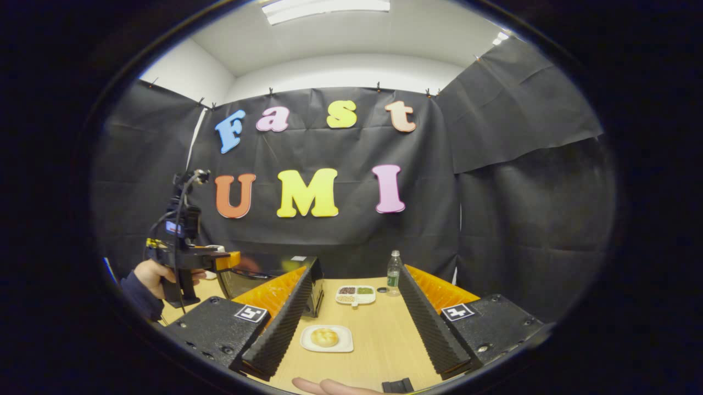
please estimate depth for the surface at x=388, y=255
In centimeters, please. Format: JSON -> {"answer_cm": 93.4}
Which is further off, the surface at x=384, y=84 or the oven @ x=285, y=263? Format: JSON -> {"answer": "surface at x=384, y=84"}
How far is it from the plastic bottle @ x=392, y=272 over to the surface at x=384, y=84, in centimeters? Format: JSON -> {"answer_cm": 148.4}
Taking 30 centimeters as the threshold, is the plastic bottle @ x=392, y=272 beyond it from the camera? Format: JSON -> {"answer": true}
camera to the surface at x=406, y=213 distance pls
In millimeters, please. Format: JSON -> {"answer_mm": 975}
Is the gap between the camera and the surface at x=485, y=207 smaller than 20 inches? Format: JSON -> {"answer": false}
